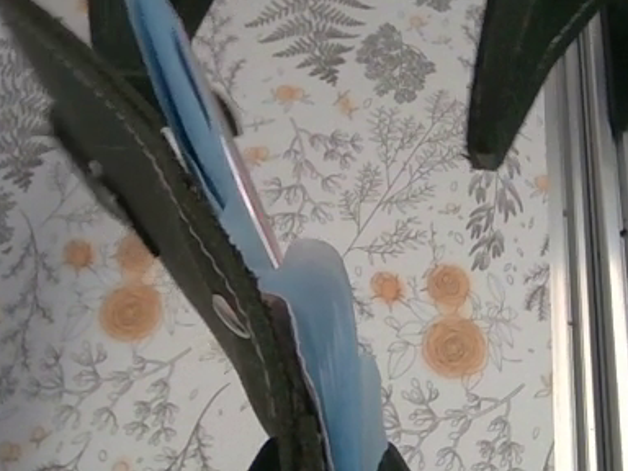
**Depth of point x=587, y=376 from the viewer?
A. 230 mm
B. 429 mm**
B.

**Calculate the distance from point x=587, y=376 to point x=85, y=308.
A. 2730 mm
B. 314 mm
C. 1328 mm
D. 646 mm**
B.

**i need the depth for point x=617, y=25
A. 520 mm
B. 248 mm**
A.

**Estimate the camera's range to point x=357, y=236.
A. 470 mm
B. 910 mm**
A.

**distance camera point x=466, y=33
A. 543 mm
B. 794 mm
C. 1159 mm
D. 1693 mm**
A.

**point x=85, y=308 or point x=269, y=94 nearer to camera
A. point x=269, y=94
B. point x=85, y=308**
B.

